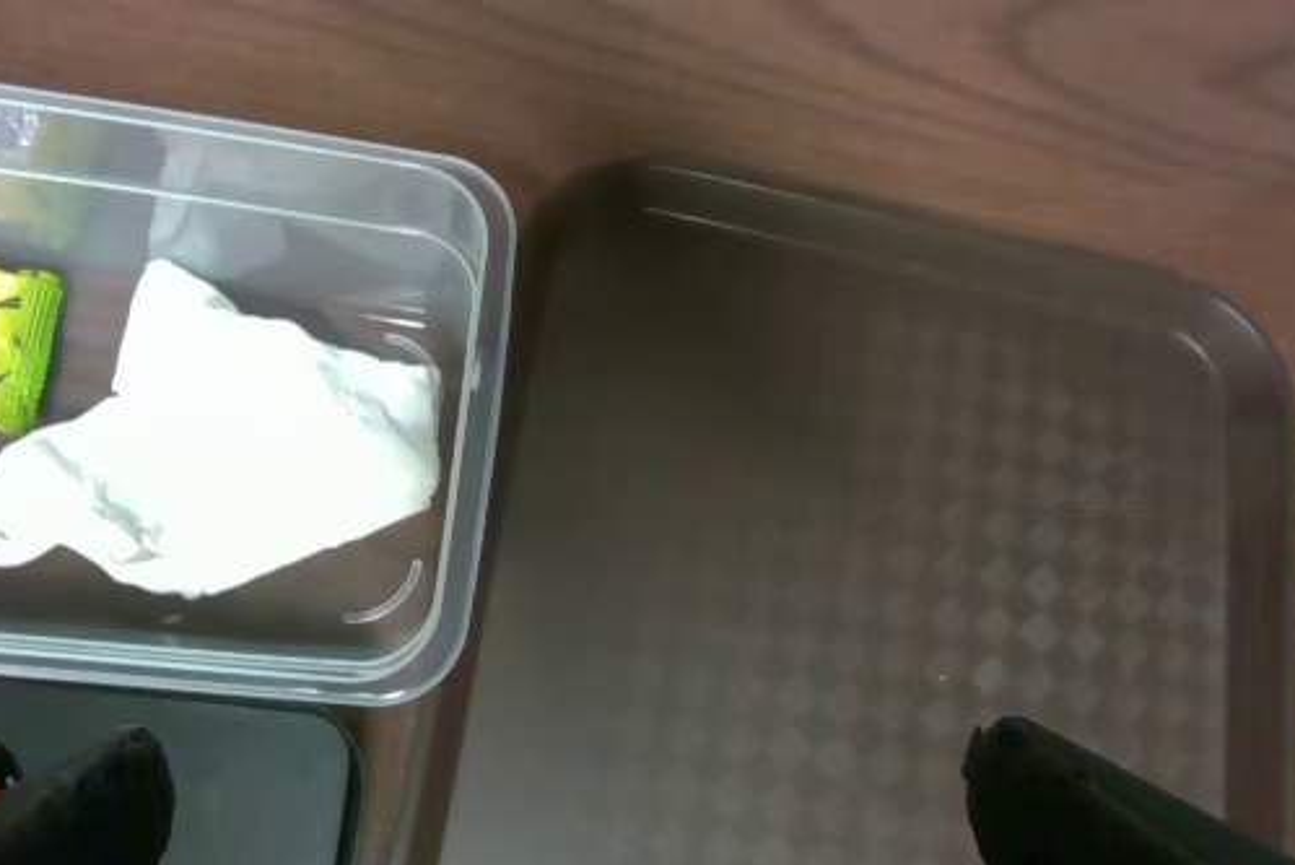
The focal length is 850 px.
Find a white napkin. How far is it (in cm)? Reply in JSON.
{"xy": [250, 455], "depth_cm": 26.8}
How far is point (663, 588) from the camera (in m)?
0.29
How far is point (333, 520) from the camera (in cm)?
26.9
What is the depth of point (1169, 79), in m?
0.36
